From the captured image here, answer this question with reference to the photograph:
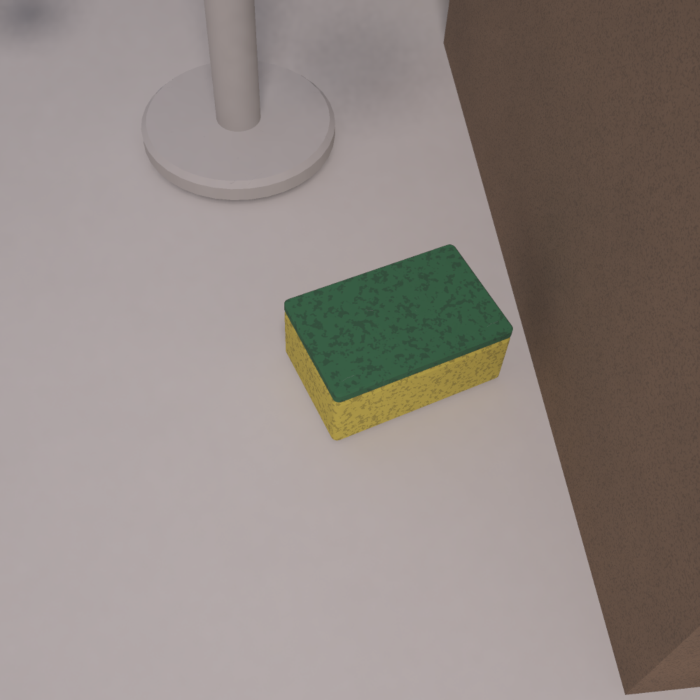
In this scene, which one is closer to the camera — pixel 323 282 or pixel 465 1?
pixel 323 282

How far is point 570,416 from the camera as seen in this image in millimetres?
372

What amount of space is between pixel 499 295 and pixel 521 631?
0.553 feet

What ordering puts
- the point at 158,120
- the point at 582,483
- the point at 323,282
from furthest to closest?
the point at 158,120 > the point at 323,282 > the point at 582,483

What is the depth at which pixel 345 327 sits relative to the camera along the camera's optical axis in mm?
381

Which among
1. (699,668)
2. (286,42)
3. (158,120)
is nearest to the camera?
(699,668)

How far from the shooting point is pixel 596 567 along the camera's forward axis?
13.94 inches

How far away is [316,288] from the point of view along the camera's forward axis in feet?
1.450

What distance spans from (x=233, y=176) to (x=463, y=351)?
0.552 feet

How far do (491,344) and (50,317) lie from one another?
20.9cm

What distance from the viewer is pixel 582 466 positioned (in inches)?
14.27

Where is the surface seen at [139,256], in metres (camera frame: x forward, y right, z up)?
(0.450, -0.107, 0.047)

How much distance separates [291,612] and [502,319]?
0.497 feet

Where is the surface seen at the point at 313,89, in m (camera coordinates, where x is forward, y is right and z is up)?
(0.510, -0.021, 0.150)

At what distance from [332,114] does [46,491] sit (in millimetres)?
259

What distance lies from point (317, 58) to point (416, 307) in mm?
233

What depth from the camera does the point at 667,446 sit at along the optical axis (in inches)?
11.14

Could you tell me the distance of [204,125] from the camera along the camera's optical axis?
19.22 inches

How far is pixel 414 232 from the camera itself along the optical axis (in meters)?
0.467

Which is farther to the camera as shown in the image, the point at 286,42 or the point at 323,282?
the point at 286,42

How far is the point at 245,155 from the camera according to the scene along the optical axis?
47.6cm

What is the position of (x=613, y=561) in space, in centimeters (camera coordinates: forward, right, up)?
(33.5, 10.0, -8.0)

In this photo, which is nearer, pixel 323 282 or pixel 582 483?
pixel 582 483
